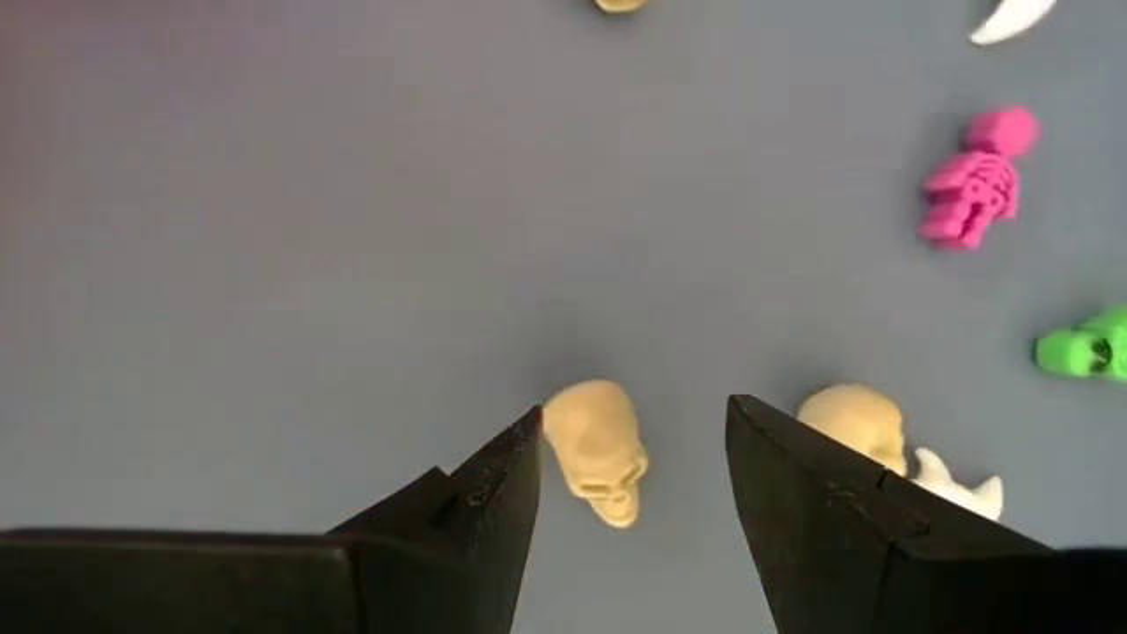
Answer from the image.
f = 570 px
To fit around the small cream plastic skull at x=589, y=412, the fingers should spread 1.7 centimeters.
